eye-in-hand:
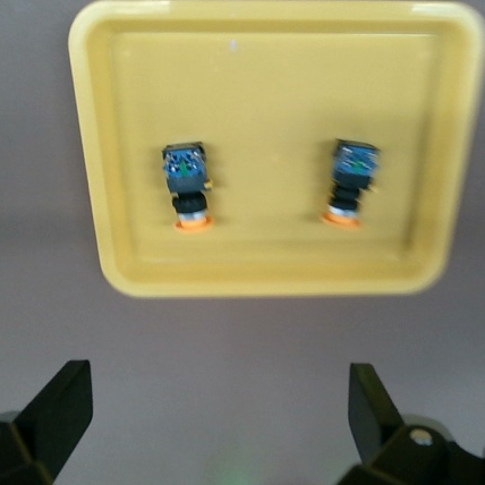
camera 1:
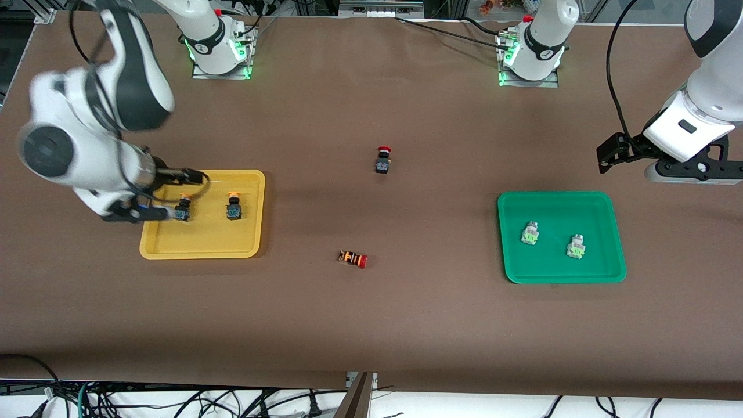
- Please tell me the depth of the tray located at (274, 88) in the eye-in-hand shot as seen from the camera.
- About 38.7 cm
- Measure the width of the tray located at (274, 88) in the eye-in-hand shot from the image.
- About 33.9 cm
